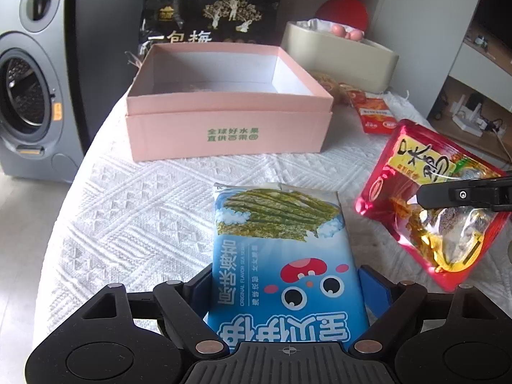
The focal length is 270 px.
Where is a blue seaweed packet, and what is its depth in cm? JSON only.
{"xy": [284, 265], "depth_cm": 13.6}
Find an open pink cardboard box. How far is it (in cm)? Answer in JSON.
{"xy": [230, 118], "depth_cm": 22.8}
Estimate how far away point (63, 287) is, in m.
0.129
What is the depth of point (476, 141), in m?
1.364
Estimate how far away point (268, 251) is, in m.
0.140
